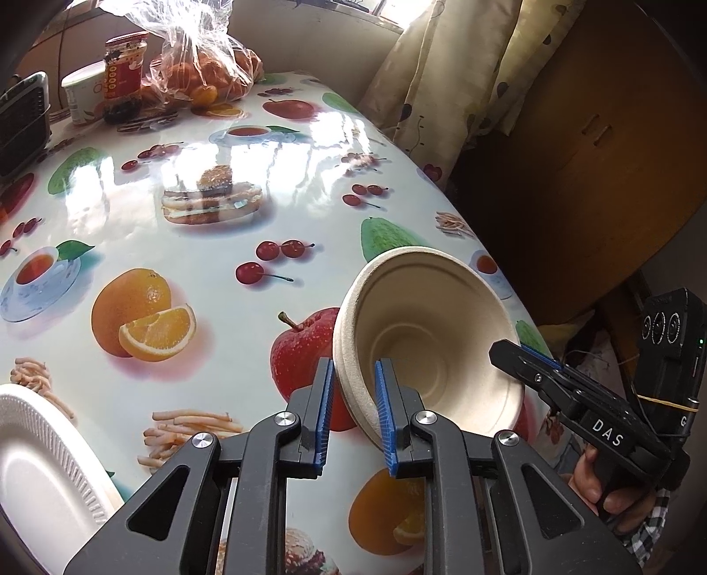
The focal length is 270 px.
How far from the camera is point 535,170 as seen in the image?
674 millimetres

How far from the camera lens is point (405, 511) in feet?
0.439

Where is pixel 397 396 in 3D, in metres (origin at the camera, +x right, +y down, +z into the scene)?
(0.016, 0.035, 0.091)

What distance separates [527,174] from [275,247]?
89.9cm

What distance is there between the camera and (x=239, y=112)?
30.0 centimetres

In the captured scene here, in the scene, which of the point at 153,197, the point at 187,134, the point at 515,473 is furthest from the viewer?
the point at 187,134

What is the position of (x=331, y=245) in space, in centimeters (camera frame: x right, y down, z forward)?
(-1.7, -4.3, 22.6)

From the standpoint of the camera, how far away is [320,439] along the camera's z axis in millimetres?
73

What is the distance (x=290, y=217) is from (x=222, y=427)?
0.571 ft

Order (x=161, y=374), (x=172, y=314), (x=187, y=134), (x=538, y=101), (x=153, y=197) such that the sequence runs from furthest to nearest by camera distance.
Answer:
(x=538, y=101) → (x=187, y=134) → (x=153, y=197) → (x=172, y=314) → (x=161, y=374)

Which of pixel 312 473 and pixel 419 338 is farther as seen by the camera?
pixel 419 338

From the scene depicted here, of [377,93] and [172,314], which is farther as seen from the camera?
[377,93]

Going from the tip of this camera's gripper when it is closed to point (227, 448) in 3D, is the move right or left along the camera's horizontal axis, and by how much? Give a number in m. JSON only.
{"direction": "left", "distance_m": 0.037}

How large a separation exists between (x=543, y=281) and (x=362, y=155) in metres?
0.775

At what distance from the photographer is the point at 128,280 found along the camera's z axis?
0.464 feet

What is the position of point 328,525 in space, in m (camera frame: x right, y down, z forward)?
(-0.014, 0.133, 0.116)

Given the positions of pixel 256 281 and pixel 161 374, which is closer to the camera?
pixel 161 374

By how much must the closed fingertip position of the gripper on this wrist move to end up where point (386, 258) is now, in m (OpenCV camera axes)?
(0.020, -0.056, 0.019)

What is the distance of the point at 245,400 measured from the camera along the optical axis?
0.141 metres

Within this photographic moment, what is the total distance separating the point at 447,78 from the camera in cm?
38.4

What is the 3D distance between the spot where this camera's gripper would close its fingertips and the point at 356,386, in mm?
22

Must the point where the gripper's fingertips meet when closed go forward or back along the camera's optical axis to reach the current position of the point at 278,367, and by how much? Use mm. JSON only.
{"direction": "forward", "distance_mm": 28}

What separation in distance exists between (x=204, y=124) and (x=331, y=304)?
294mm

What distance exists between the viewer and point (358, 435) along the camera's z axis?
154mm

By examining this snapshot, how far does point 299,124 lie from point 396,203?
0.191m

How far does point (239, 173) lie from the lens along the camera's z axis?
232 mm
